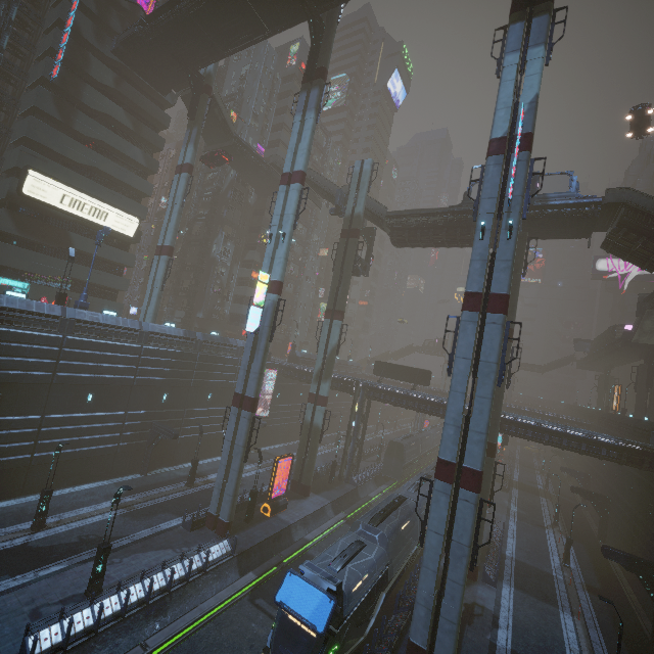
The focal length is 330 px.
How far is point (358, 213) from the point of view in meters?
35.3

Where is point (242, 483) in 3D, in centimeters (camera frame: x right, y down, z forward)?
(-852, 1584, 3303)

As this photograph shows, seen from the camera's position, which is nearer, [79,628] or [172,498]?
[79,628]

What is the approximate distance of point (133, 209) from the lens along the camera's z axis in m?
38.5

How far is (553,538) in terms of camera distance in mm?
34812

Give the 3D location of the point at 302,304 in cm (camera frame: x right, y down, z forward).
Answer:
(-518, -496, 7050)

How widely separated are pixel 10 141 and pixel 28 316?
860 inches

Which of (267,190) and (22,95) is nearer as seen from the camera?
(22,95)

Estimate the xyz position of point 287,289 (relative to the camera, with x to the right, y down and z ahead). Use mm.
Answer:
(-7896, -7485, 65625)

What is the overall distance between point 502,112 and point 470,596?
102 ft

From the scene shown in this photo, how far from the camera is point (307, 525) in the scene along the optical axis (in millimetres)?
28688

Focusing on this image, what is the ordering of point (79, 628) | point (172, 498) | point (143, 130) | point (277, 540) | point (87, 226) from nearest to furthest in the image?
1. point (79, 628)
2. point (277, 540)
3. point (172, 498)
4. point (87, 226)
5. point (143, 130)

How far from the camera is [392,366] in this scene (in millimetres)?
43781

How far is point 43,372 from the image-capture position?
2386 cm

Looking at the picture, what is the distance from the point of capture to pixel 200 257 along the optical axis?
47.9 m

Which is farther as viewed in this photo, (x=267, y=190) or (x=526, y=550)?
(x=267, y=190)

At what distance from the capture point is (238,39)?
1186 inches

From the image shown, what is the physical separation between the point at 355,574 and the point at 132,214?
41221mm

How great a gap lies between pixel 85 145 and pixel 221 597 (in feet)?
142

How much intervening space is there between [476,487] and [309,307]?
193 ft

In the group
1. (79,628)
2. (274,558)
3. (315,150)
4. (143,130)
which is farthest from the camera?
(315,150)

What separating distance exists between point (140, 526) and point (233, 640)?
10466mm

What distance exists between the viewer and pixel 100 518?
75.7 feet
